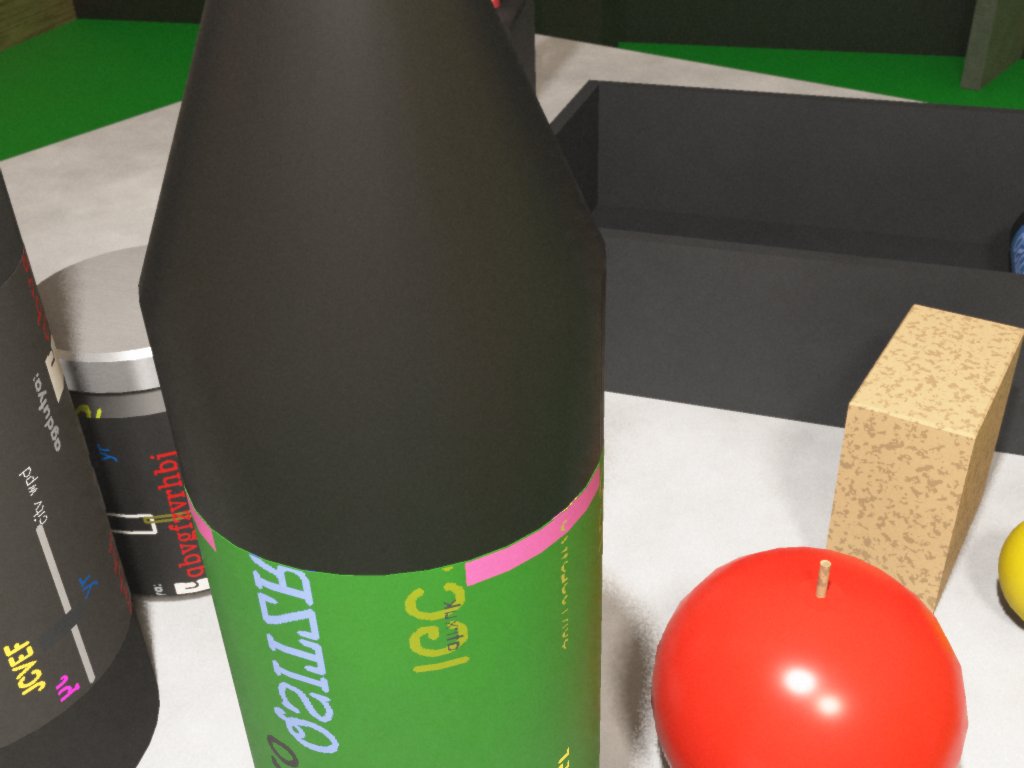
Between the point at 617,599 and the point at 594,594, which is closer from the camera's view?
the point at 594,594

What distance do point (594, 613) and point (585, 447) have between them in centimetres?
4.3

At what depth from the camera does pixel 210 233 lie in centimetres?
15.0

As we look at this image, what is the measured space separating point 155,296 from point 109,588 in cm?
16.5

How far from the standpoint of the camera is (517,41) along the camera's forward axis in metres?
0.687

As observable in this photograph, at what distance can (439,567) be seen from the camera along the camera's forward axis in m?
0.167

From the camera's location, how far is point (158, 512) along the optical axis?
353 millimetres

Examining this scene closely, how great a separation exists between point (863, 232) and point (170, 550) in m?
0.416

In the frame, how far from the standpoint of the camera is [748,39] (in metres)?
3.077

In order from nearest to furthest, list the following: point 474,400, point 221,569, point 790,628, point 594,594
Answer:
point 474,400 → point 221,569 → point 594,594 → point 790,628

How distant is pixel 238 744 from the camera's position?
32.5cm

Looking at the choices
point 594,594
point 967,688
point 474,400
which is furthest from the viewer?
point 967,688

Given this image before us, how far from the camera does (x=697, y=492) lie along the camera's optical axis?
41.9 cm

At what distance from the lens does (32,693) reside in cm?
27.7

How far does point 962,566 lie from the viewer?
1.245 ft

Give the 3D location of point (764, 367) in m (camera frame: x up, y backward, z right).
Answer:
(0.007, -0.448, 0.104)

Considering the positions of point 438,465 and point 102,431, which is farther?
point 102,431

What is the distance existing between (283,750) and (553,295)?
103mm

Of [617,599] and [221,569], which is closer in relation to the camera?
[221,569]

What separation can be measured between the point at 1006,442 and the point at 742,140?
240 millimetres

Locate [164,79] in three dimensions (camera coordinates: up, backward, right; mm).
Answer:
(849, -3021, -969)

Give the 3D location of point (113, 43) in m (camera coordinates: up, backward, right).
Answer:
(1.055, -3.359, -1.235)

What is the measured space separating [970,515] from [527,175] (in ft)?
0.944
